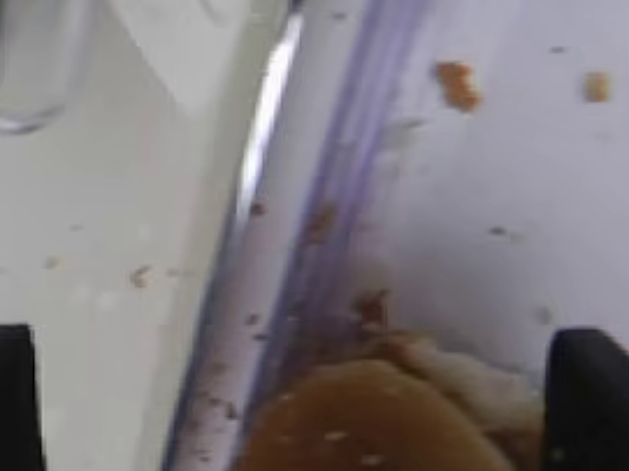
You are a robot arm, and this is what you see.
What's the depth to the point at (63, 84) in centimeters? Somewhere near 22.6 centimetres.
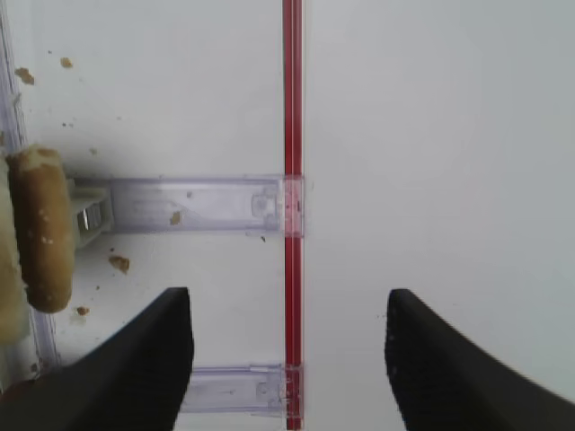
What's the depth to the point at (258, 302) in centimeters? Somewhere near 28.9 centimetres.
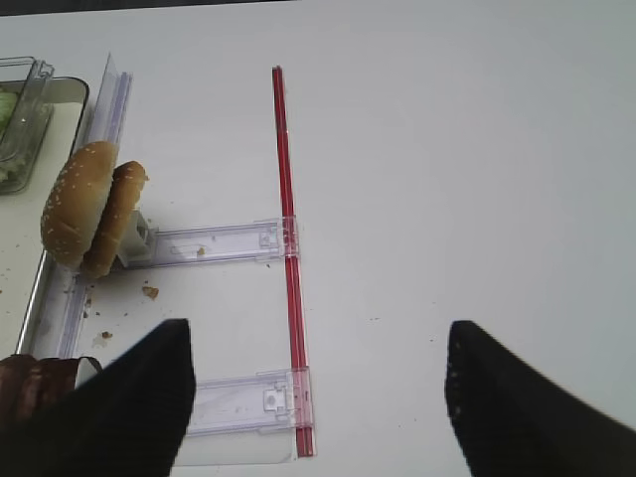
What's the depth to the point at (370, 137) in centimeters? Somewhere near 47.7 centimetres.
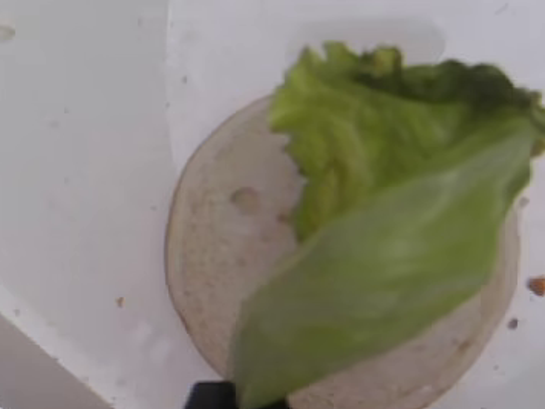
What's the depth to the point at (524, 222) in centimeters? Somewhere near 20.4 centimetres.
